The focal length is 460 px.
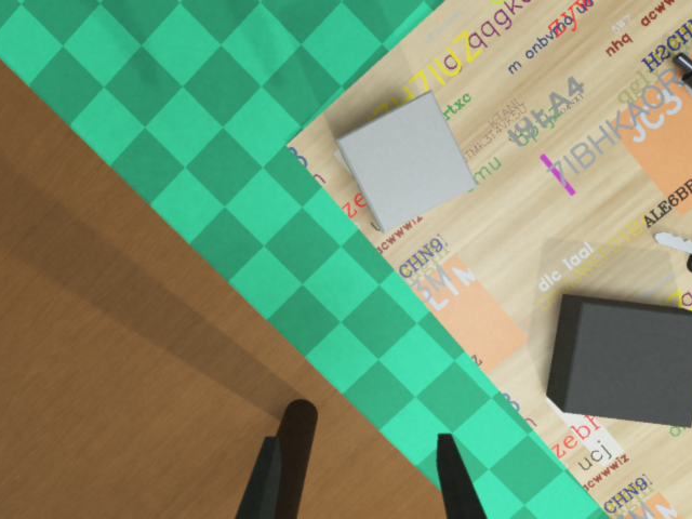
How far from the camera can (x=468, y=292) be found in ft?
0.799

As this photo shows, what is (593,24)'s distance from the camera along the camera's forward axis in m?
0.227

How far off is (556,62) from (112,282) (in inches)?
47.82

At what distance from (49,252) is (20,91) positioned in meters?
0.408

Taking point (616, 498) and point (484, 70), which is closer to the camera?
point (484, 70)

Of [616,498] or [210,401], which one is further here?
[210,401]

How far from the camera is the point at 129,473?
1.255m

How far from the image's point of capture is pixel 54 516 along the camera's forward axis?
4.185ft

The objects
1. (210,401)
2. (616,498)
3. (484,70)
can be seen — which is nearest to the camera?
(484,70)

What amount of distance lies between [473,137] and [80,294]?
1.243m

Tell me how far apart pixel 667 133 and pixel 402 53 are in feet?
0.460

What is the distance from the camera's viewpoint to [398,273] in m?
0.244

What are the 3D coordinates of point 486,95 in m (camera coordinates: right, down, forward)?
(0.071, -0.083, 0.233)

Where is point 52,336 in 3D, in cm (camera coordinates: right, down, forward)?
(-77.8, 20.5, 122.1)

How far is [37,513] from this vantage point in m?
1.276

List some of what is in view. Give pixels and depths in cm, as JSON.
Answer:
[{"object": "box", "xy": [628, 360], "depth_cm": 22.2}, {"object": "cube", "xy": [407, 162], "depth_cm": 19.4}]

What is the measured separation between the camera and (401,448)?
0.841 ft

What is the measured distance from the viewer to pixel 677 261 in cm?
23.8
